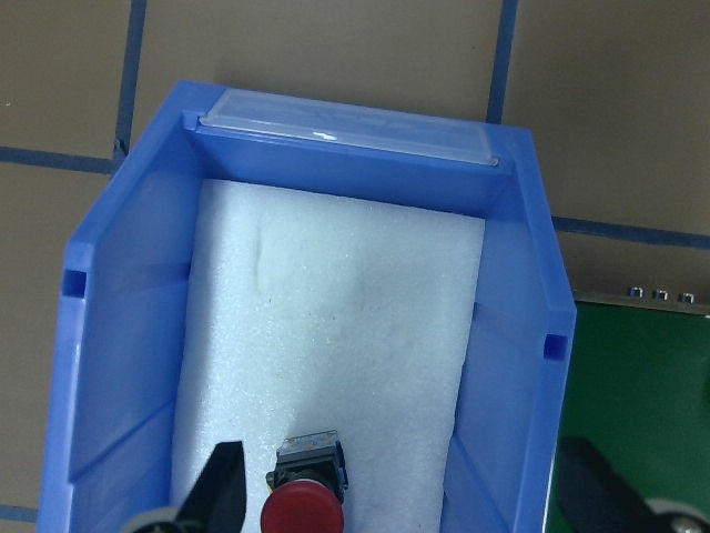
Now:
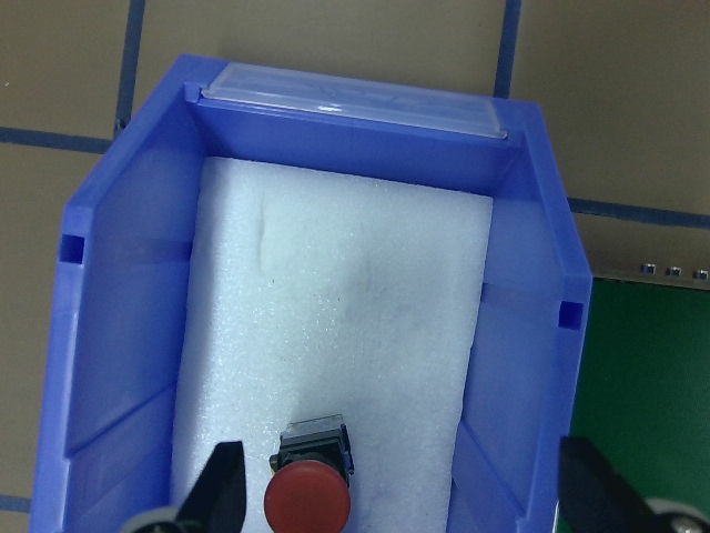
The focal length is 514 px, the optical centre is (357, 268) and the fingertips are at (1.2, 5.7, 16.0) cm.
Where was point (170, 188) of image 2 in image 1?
[169, 214]
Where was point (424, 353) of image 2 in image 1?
[417, 371]
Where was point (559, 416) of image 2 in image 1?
[544, 442]
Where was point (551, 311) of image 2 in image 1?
[537, 342]
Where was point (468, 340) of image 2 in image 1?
[460, 358]
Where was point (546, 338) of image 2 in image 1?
[532, 365]
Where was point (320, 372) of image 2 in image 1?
[315, 389]
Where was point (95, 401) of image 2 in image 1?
[98, 426]
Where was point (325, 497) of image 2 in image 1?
[318, 515]
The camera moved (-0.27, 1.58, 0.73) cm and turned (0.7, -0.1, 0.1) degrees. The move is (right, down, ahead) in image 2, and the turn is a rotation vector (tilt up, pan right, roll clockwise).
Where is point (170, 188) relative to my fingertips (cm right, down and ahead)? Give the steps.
Match in image 1: (169, 214)
Lens distortion: small
Corrected for the turn = (169, 214) rotated by (-0.7, 0.1, -0.1) degrees = (170, 221)
Parallax in y = 221 − 188 = 33 px
Pixels from centre = 221 − 268 = -47 px
Depth = (focal length × move down − pixels from centre × move ahead) ÷ parallax = (514 × 1.58 − (-47) × 0.73) ÷ 33 = (812.12 − (-34.31)) ÷ 33 = 846.43 ÷ 33 = 25.6 cm
Right of the camera = (x − centre x) × depth ÷ focal length = (170 − 357) × 25.6 ÷ 514 = -9.3 cm
Down from the camera = (y − centre y) × depth ÷ focal length = (188 − 268) × 25.6 ÷ 514 = -4.0 cm
From the fingertips = (right, down, depth) − fingertips = (-9.3, -4.0, 25.6) − (1.2, 5.7, 16.0) = (-10.5, -9.7, 9.6) cm
Between the fingers? no
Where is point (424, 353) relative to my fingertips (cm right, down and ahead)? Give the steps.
Match in image 1: (417, 371)
Lens distortion: small
Corrected for the turn = (417, 371) rotated by (-0.7, 0.1, -0.1) degrees = (418, 377)
Parallax in y = 377 − 353 = 24 px
Pixels from centre = 377 − 268 = 109 px
Depth = (focal length × move down − pixels from centre × move ahead) ÷ parallax = (514 × 1.58 − 109 × 0.73) ÷ 24 = (812.12 − 79.57) ÷ 24 = 732.55 ÷ 24 = 30.5 cm
Right of the camera = (x − centre x) × depth ÷ focal length = (424 − 357) × 30.5 ÷ 514 = 4.0 cm
Down from the camera = (y − centre y) × depth ÷ focal length = (353 − 268) × 30.5 ÷ 514 = 5.0 cm
From the fingertips = (right, down, depth) − fingertips = (4.0, 5.0, 30.5) − (1.2, 5.7, 16.0) = (2.8, -0.7, 14.5) cm
Between the fingers? no
